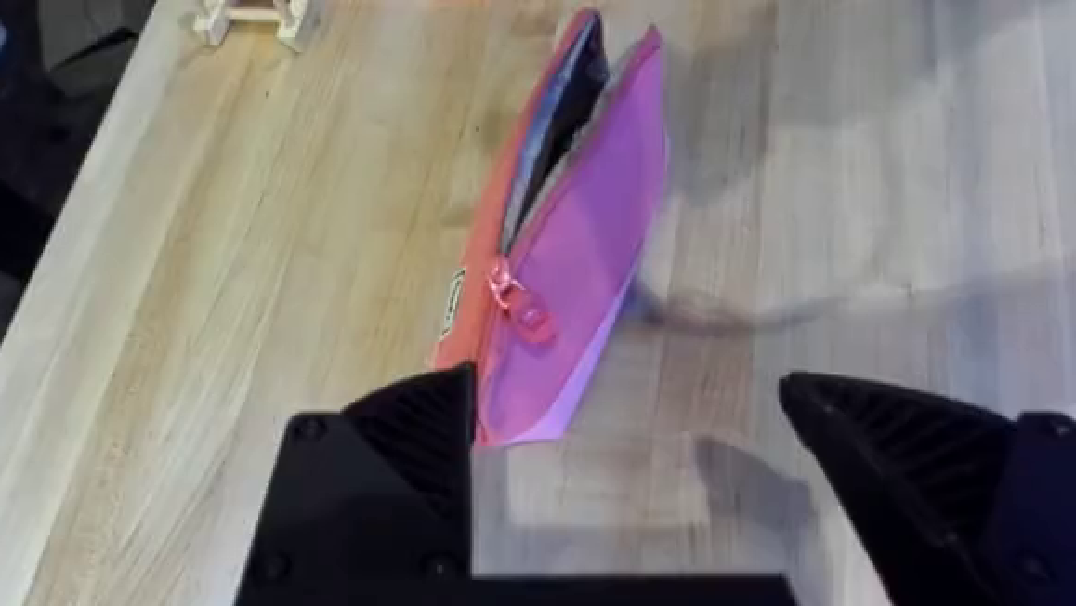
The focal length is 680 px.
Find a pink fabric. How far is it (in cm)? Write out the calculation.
Location: (575, 261)
Edges: (499, 445), (661, 49)
Size in the image = √((661 - 499)² + (445 - 49)²) = 428 px
Actual size ≈ 21.4 cm
Depth = focal length · actual size / size in the image = 680 · 21.4 / 428 = 34.0 cm
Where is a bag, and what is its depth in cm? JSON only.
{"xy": [578, 183], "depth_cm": 30.5}
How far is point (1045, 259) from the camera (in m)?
0.35
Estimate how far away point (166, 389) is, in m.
0.40
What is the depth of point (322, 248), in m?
0.42
